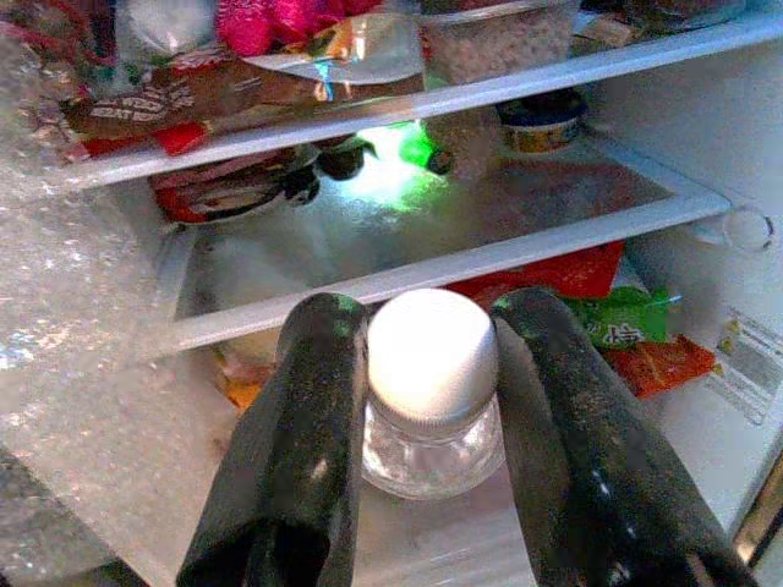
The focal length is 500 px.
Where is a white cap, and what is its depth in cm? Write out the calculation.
Pixel: (431, 339)
Endpoints: (433, 289), (433, 434)
Apparent size = 434 - 289 = 145 px
True size: about 2.7 cm
Depth = focal length * true size / apparent size = 500 * 2.7 / 145 = 9.3 cm
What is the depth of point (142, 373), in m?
0.287
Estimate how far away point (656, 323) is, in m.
0.476
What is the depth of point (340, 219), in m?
0.600
